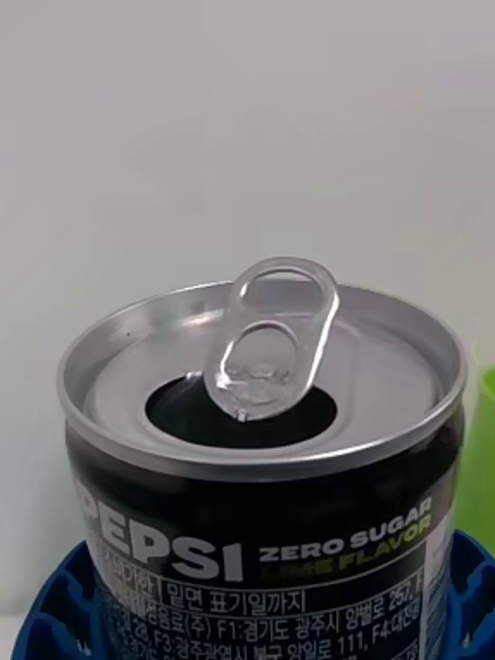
the camera and pixel (69, 69) more than 200 millimeters apart? -> Yes
the camera and pixel (487, 135) more than 200 millimeters apart? -> Yes
the camera and pixel (7, 617) more than 240 millimeters apart? -> Yes
the camera and pixel (104, 269) more than 900 millimeters apart? -> No
the camera and pixel (354, 233) more than 350 millimeters apart? -> Yes
